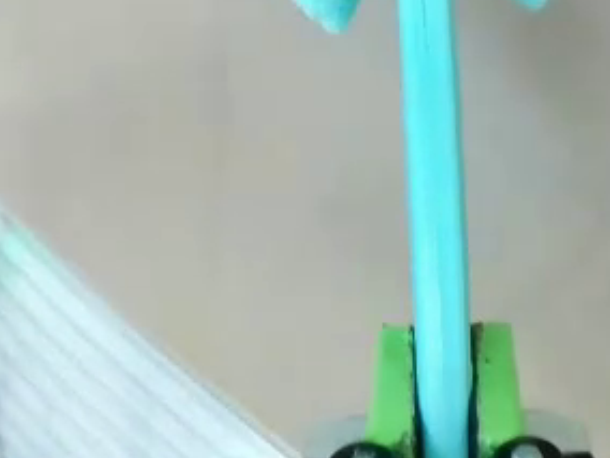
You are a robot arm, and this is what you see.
Which of the spot at x=213, y=89 or the spot at x=516, y=435 is the shorter distance from the camera? Answer: The spot at x=516, y=435.
Find which of the spot at x=117, y=437 and the spot at x=449, y=41 lies farther from the camera. Answer: The spot at x=117, y=437.
Give an estimate of the distance between the spot at x=454, y=69 and the spot at x=117, y=437. Answer: Approx. 63.9cm.
Roughly how far is the spot at x=516, y=435 from the spot at x=473, y=454 in the actual scene? Answer: Approx. 1.6cm.
What's the distance to the spot at x=447, y=304 from the camera position? Answer: Approx. 12.4cm.
depth from camera for the spot at x=454, y=69 Answer: Approx. 12.5cm.
How far apart, point to point, are the spot at x=449, y=41 and the spot at x=447, y=304? Answer: Approx. 4.3cm.
